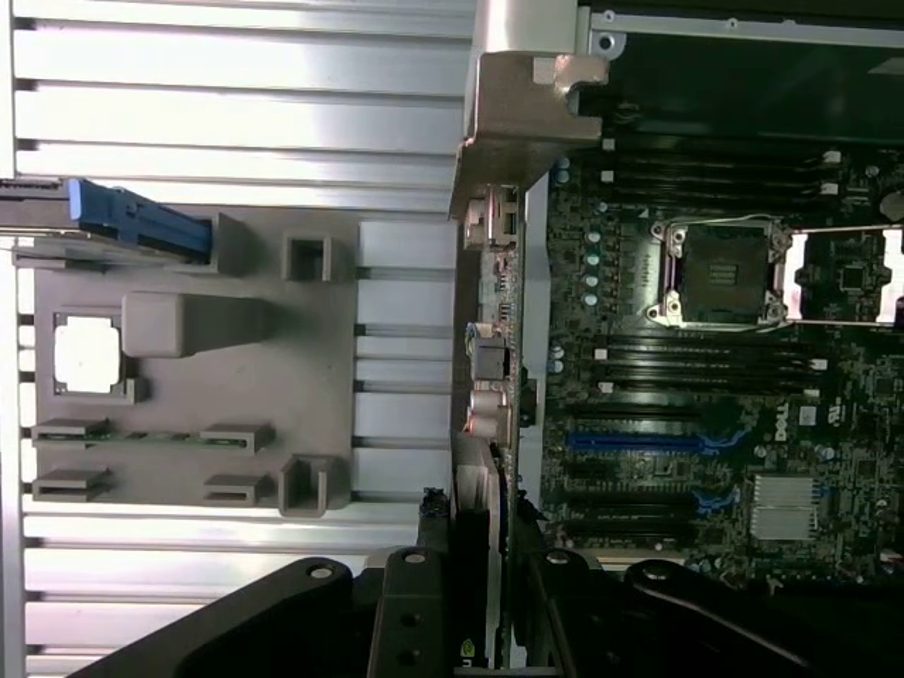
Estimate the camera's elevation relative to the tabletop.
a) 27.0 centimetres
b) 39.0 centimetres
b) 39.0 centimetres
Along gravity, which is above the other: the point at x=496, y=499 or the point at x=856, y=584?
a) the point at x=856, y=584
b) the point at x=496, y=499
b) the point at x=496, y=499
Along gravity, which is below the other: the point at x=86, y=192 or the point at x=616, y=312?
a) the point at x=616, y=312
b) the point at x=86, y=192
a) the point at x=616, y=312
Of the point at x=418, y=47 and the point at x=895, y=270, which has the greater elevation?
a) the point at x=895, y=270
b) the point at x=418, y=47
a) the point at x=895, y=270
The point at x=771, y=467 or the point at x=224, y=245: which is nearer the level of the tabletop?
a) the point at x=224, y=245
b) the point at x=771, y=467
b) the point at x=771, y=467
